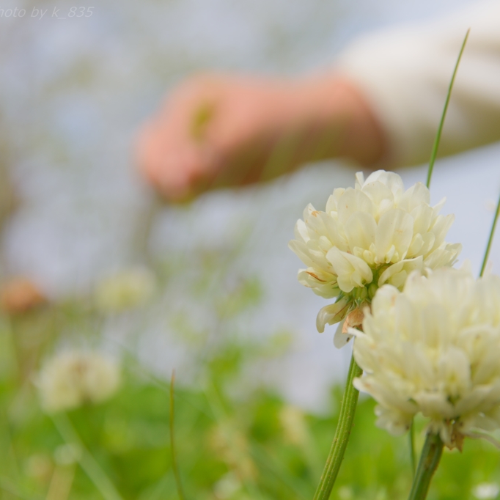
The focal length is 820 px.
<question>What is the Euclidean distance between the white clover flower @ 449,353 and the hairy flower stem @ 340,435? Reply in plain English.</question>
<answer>Looks like 1.8 cm.</answer>
